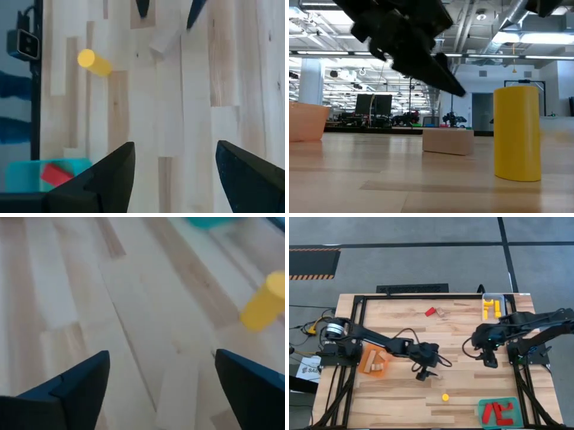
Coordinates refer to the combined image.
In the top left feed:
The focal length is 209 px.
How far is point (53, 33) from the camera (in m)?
0.407
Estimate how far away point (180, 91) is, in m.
0.346
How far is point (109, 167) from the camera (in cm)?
7.4
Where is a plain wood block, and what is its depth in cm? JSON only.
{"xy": [165, 41], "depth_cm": 35.8}
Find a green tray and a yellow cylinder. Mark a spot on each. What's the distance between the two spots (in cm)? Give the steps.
Green tray: at (20, 174), depth ~ 34.8 cm
Yellow cylinder: at (94, 62), depth ~ 31.9 cm
Offset in the image plane ~ 22.7 cm
Depth offset = 34.8 - 31.9 = 2.9 cm
Straight-line distance = sqrt(offset in the image plane**2 + depth offset**2) = sqrt(22.7**2 + 2.9**2) = 22.9 cm
